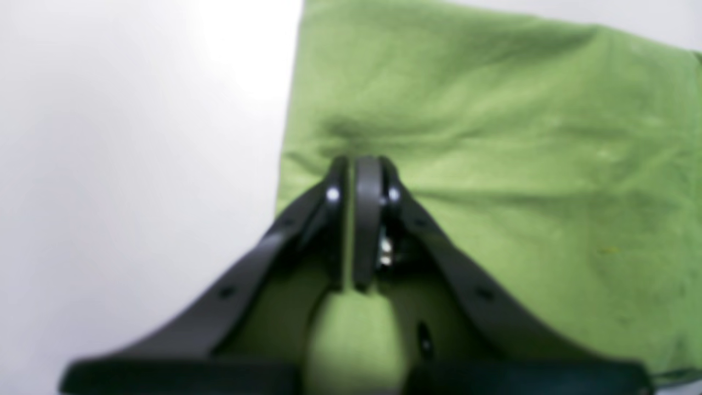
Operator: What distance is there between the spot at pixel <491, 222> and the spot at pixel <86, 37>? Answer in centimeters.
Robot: 16.4cm
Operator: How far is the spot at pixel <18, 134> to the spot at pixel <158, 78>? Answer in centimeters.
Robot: 5.2cm
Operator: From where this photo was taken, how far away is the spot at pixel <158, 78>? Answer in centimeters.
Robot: 10.2cm
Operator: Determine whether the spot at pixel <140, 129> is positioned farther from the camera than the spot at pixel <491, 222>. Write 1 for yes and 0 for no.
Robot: 0
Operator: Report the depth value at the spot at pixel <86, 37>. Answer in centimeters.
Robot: 9.9cm
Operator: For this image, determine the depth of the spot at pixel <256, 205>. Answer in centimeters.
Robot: 11.1cm
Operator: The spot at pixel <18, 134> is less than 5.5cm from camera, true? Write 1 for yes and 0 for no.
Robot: 0
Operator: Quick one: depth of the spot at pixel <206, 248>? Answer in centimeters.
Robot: 10.9cm
